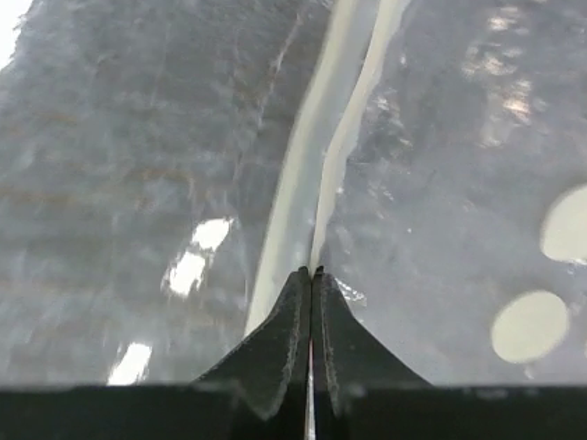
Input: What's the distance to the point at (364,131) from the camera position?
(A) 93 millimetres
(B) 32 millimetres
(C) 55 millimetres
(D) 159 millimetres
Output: (D)
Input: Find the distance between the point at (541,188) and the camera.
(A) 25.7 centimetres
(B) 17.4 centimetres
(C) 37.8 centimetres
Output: (B)
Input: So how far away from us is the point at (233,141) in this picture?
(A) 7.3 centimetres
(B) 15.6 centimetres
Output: (B)
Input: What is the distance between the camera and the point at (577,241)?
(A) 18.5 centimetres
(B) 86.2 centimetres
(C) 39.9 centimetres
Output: (A)
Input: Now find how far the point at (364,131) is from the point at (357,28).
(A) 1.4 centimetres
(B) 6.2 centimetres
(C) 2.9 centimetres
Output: (C)
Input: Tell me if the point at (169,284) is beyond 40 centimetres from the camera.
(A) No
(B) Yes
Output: (A)
